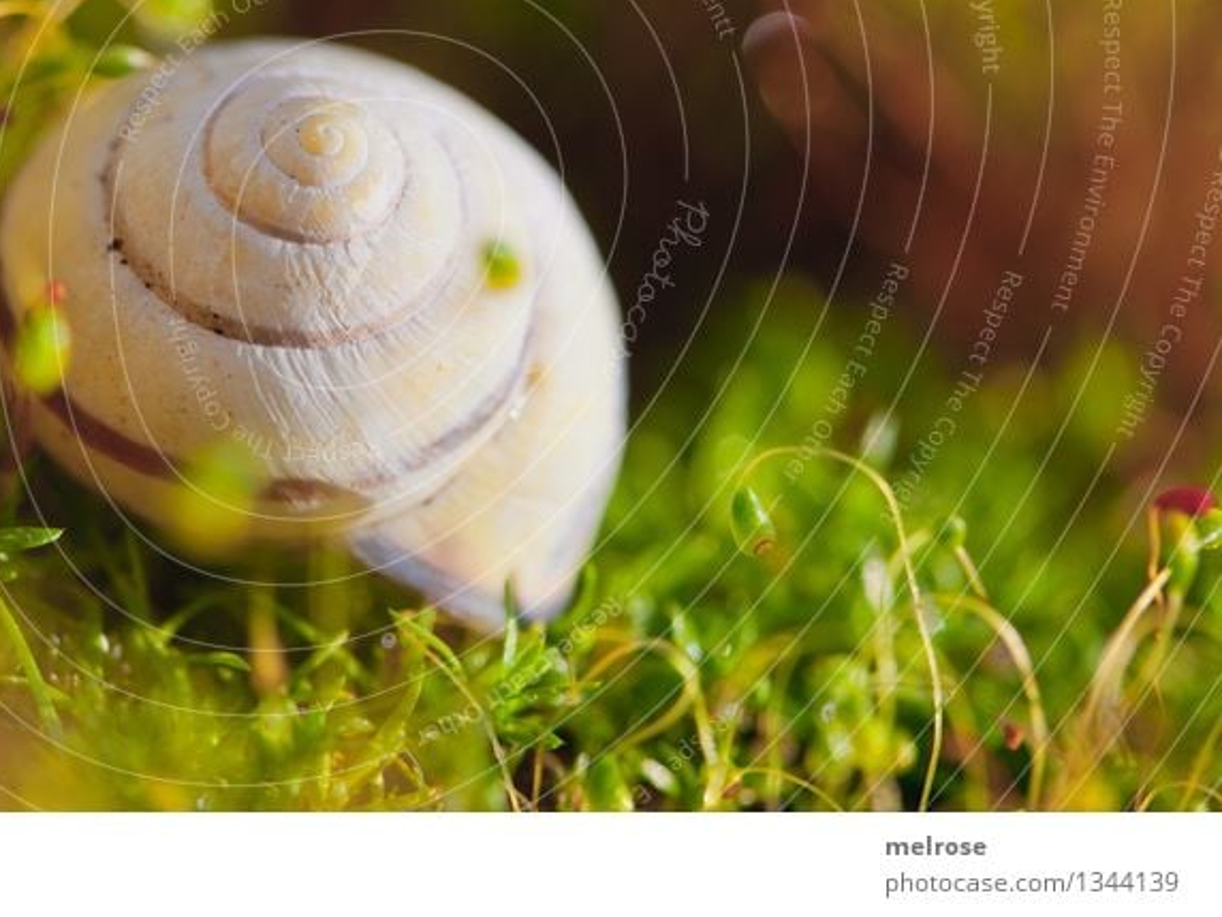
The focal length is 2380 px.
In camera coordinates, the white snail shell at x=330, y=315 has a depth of 6.9 centimetres.
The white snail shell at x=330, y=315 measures 2.0 centimetres across.
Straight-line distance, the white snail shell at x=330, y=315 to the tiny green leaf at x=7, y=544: 1.2 centimetres.
